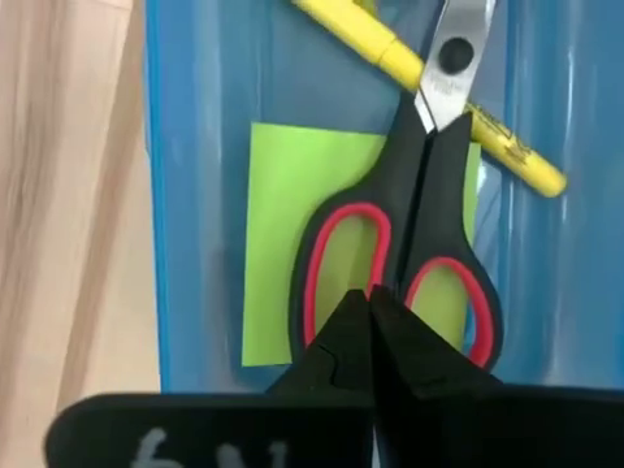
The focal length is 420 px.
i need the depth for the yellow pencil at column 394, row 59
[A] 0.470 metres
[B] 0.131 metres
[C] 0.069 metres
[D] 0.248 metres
B
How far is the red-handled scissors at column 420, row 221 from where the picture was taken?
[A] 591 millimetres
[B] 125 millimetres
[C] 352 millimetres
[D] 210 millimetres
B
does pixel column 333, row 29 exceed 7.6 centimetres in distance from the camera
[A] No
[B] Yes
B
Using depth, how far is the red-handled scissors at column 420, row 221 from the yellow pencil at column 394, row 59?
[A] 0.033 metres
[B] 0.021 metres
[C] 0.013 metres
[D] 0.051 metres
D
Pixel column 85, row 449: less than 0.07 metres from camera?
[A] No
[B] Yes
B
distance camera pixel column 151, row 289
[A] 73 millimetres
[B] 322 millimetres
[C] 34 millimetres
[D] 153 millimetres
D
